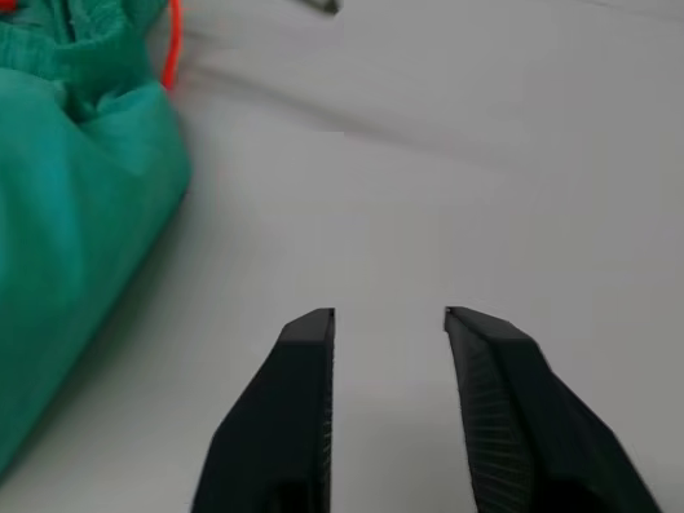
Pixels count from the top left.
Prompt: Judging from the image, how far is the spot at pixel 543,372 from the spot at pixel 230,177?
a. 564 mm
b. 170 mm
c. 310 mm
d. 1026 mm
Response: b

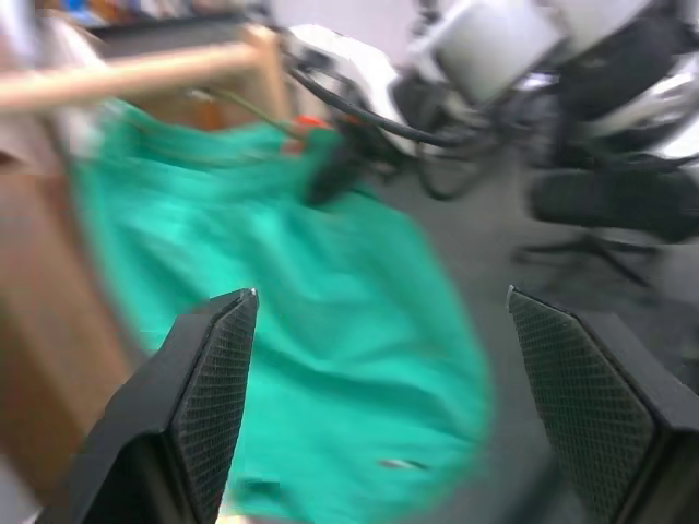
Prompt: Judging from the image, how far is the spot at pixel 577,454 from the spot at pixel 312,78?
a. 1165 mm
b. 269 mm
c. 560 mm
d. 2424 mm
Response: b

